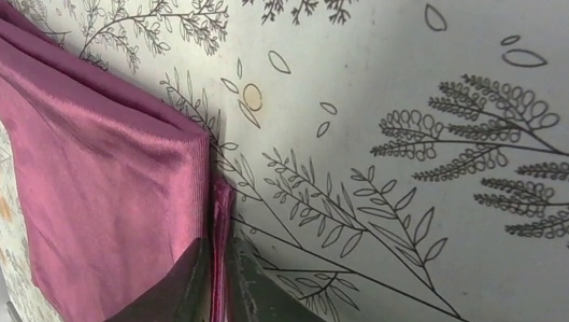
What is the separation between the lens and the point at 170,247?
0.174 metres

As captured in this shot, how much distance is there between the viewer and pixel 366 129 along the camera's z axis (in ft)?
0.337

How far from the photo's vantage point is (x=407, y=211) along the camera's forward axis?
3.97 inches

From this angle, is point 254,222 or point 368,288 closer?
point 368,288

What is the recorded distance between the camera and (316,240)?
123mm

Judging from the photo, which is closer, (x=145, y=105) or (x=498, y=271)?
(x=498, y=271)

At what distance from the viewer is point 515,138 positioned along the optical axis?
82mm

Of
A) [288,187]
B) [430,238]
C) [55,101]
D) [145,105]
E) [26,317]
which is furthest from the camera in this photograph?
[26,317]

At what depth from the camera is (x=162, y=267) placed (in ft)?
0.608

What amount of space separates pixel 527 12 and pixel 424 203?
3.8 centimetres

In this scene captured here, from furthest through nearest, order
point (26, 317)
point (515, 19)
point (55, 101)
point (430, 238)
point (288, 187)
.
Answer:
point (26, 317), point (55, 101), point (288, 187), point (430, 238), point (515, 19)

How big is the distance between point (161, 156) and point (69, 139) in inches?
3.60

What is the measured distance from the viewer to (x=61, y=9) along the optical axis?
7.97 inches

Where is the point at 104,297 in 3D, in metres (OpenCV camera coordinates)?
(-0.106, 0.081, 0.260)

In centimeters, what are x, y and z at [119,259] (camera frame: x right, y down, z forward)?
(-8.2, 4.9, 22.1)

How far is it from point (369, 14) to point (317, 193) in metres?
0.044

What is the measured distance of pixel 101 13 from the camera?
176 mm

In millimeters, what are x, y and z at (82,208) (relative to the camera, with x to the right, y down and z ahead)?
(-110, 26, 240)

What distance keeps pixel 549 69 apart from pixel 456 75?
0.014 metres

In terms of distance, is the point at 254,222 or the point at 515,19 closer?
the point at 515,19

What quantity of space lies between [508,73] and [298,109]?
0.047 m

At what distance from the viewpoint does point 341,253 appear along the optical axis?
11.7 cm
